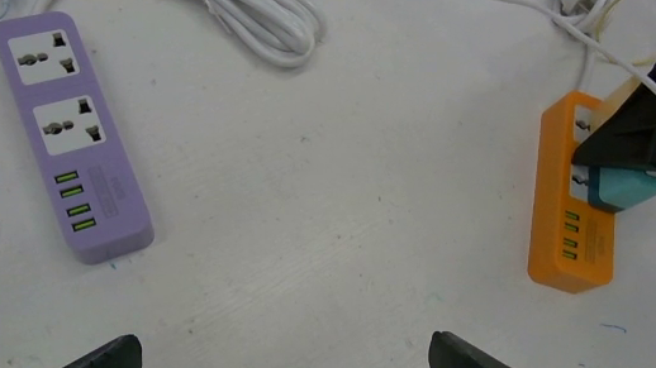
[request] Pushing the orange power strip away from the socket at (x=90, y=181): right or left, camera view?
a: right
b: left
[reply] a: right
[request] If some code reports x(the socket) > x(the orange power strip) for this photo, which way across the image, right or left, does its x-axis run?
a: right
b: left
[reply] b: left
